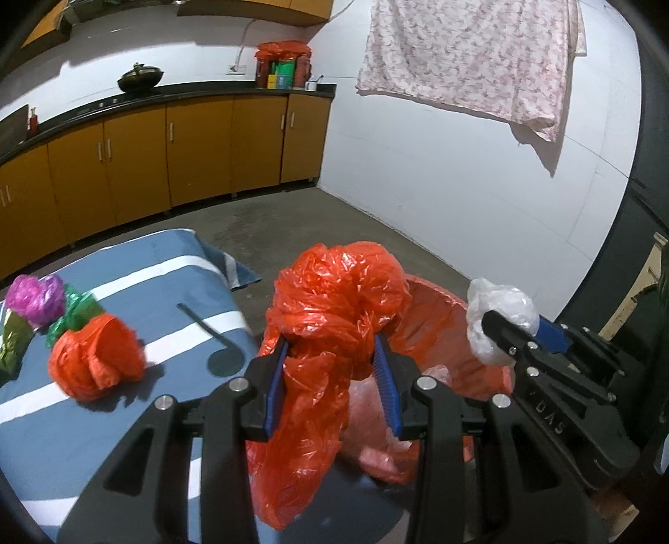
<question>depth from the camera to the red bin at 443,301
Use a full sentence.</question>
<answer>Along the camera's viewing axis, the red bin at 443,301 is 1.2 feet out.</answer>
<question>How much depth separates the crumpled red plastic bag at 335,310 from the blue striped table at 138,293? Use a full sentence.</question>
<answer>Relative to the crumpled red plastic bag at 335,310, the blue striped table at 138,293 is further back by 0.5 feet.</answer>
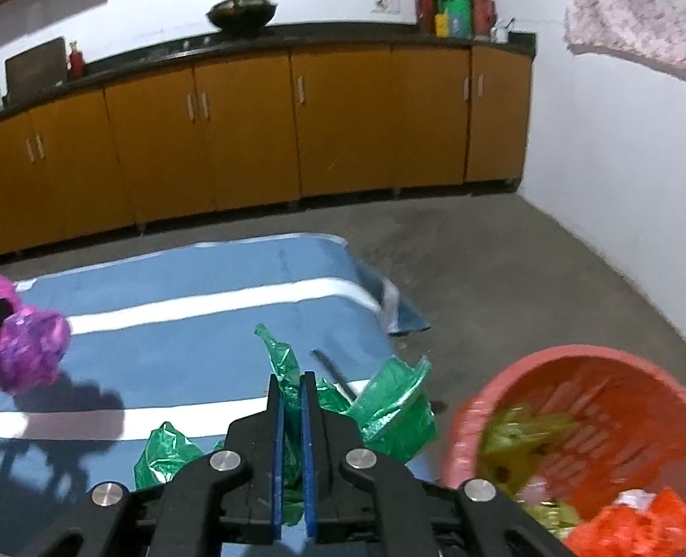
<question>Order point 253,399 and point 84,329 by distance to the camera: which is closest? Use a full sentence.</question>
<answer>Of point 253,399 and point 84,329, the lower depth value goes to point 253,399.</answer>
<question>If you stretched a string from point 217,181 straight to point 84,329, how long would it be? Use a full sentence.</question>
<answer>The Euclidean distance from point 217,181 to point 84,329 measures 4.3 feet.</answer>
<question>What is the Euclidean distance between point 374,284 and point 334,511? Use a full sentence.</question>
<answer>The distance separating point 374,284 and point 334,511 is roughly 1.7 feet.</answer>
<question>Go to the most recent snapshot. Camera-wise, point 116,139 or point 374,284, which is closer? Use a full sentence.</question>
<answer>Of point 116,139 and point 374,284, the lower depth value goes to point 374,284.</answer>
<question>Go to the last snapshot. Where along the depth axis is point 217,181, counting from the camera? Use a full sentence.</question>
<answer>The camera is separated from point 217,181 by 5.0 feet.</answer>
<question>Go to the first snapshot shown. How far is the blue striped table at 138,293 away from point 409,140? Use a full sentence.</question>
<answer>The estimated distance from point 409,140 to the blue striped table at 138,293 is 4.9 feet.</answer>
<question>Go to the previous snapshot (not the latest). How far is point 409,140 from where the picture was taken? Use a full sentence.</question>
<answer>The camera is separated from point 409,140 by 4.3 feet.</answer>
